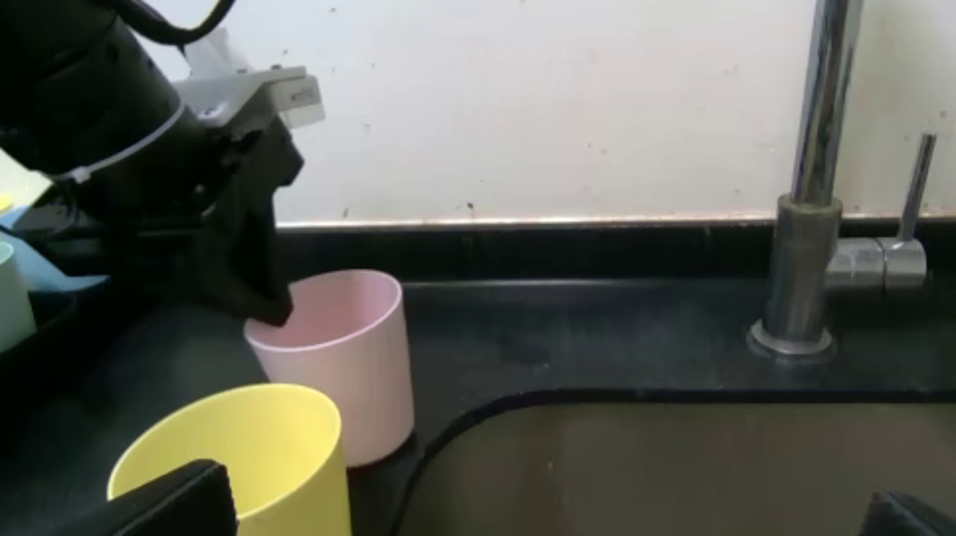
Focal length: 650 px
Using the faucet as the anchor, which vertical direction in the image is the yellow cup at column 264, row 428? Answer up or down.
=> down
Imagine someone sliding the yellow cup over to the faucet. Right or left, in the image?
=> right
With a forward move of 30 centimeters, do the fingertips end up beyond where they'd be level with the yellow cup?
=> yep
